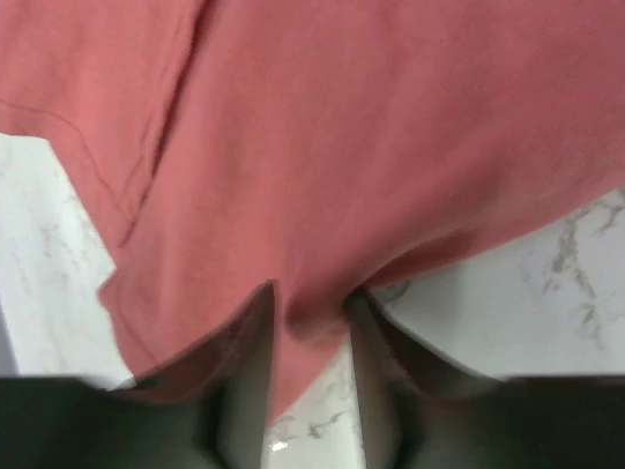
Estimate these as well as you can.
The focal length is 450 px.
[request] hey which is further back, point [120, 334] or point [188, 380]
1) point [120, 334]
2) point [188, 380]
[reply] 1) point [120, 334]
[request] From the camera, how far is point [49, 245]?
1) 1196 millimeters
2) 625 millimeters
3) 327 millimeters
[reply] 3) 327 millimeters
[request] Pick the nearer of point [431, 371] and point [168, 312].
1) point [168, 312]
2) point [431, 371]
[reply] 2) point [431, 371]
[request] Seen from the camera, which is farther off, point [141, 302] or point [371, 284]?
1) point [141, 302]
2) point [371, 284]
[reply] 1) point [141, 302]
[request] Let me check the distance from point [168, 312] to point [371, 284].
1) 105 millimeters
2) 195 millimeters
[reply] 1) 105 millimeters
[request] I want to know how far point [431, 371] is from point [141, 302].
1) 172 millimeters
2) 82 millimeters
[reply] 1) 172 millimeters
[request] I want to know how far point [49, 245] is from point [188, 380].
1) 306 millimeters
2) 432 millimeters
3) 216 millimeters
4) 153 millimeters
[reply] 1) 306 millimeters
